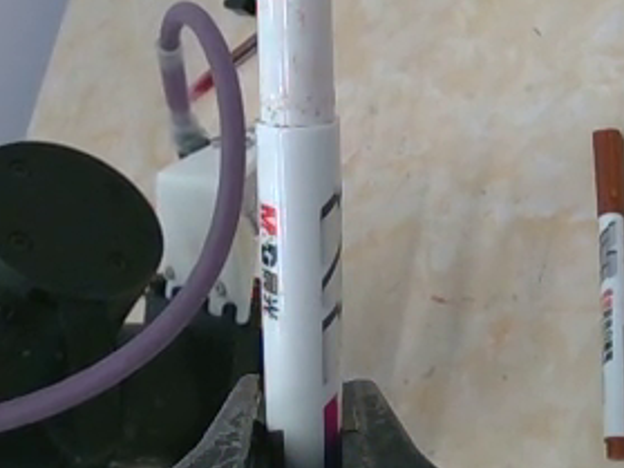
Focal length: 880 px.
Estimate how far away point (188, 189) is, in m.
0.33
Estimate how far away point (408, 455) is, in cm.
11.2
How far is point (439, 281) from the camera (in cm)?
42.4
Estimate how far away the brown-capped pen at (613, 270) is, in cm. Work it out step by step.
True size ≈ 13.7 cm
Opposite edges: (609, 128), (620, 457)
Size in the image = √((620 - 609)² + (457 - 128)²) = 329 px
Depth = focal length × true size / size in the image = 880 × 13.7 / 329 = 36.6 cm
